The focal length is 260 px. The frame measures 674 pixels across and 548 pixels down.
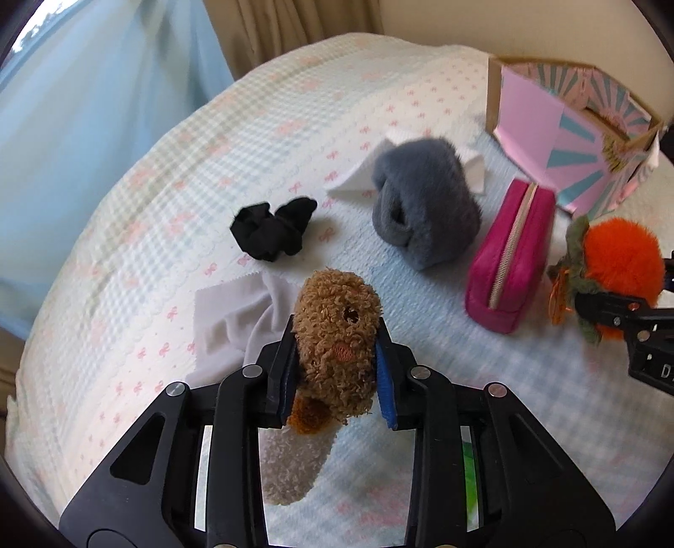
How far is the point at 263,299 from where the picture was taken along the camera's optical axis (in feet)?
0.657

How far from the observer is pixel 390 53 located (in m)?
0.460

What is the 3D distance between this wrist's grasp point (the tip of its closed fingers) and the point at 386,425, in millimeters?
75

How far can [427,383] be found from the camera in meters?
0.067

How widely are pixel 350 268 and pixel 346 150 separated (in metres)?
0.153

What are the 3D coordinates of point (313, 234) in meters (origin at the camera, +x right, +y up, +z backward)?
(-0.020, 0.022, -0.225)

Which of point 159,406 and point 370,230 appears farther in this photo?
point 370,230

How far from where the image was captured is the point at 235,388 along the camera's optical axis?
6.4 cm

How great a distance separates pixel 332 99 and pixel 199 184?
9.50 inches

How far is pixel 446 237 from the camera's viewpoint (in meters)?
0.141

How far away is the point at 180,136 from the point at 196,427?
1.491ft

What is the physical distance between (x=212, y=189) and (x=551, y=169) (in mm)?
388

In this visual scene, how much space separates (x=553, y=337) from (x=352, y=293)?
0.526ft

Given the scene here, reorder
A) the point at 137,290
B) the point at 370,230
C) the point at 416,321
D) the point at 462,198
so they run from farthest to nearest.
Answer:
the point at 137,290
the point at 370,230
the point at 416,321
the point at 462,198

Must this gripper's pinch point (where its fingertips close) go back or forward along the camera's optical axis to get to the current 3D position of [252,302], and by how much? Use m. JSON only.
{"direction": "forward", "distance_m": 0.070}

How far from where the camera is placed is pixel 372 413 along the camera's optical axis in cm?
14.2

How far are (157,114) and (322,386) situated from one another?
829 mm

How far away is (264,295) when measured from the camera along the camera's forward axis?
202mm

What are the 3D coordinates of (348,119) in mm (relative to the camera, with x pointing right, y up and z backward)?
(17, 189, -314)

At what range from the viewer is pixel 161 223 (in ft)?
0.963

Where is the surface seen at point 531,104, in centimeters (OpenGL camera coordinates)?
(18.3, 14.6, -15.8)

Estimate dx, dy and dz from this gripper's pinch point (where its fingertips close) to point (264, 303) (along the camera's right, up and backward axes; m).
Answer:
(-0.057, 0.001, -0.067)

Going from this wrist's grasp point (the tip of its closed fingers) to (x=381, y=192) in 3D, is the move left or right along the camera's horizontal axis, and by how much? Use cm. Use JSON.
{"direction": "right", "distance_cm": 2.8}

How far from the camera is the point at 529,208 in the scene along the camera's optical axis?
0.394ft

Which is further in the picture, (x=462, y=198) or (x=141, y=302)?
(x=141, y=302)

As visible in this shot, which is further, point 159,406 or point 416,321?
point 416,321

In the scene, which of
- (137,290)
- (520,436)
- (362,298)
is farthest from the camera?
(137,290)
